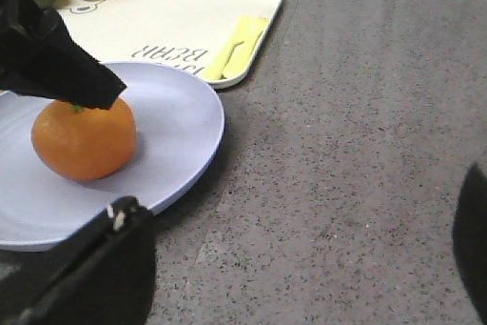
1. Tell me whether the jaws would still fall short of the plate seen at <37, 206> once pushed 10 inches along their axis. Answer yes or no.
no
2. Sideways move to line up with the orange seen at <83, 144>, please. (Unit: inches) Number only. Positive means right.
-6.2
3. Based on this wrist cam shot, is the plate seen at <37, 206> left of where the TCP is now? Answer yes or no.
yes
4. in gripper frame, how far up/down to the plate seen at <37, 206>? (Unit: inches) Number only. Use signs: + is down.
5.2
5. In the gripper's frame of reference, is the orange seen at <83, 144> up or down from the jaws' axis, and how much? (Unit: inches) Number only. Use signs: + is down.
3.2
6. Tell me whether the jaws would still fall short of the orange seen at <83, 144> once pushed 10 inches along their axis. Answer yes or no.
no
